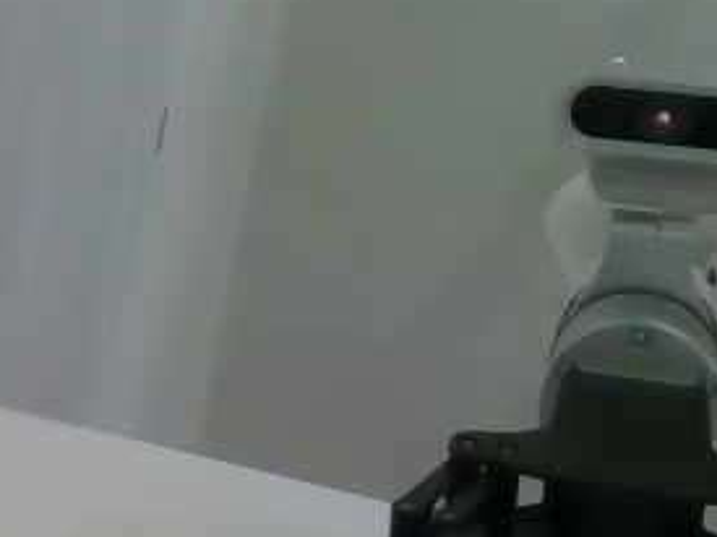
### what is distance of the point at <353, 108> to the camera
Measure in feet.
6

### what is distance of the point at <207, 19> to the camera
Measure in feet.
5

### what is distance of the point at <314, 340> to the camera
Measure in feet.
6

### what is distance of the point at <272, 334> to the camera
Measure in feet.
6

### what is distance of the point at <520, 27> to the camera
Measure in feet.
6

